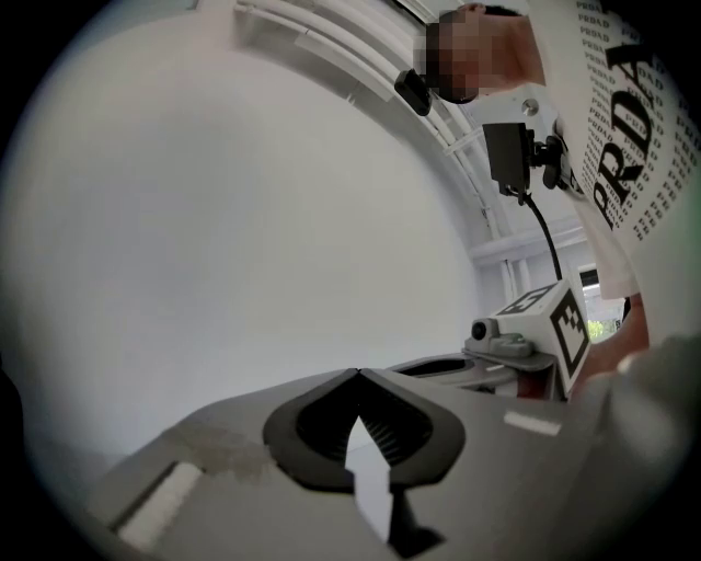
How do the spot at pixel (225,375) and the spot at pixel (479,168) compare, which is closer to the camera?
spot at pixel (225,375)

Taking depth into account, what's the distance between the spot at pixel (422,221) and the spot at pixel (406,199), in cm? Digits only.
17.5

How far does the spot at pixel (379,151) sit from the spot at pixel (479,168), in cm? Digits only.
124.1

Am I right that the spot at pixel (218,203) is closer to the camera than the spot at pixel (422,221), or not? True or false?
True.

